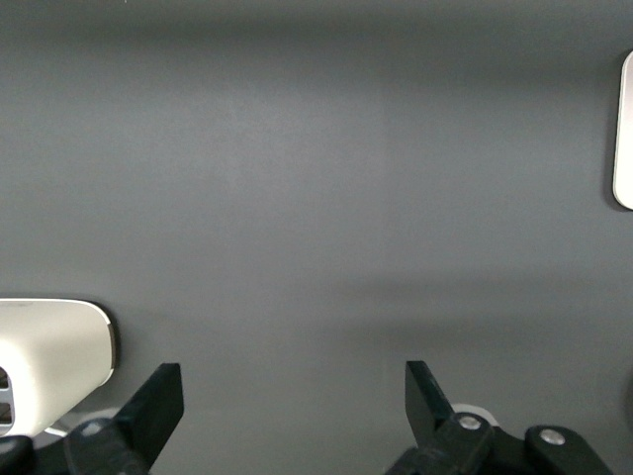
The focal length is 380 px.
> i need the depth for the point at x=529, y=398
573 mm.
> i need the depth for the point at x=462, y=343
Looks like 566 mm.
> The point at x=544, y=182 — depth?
About 535 mm from the camera.
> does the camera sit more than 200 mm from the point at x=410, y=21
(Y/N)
Y.
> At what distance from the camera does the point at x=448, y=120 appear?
529 mm.
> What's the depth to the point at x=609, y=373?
The point at x=609, y=373 sits about 565 mm away.
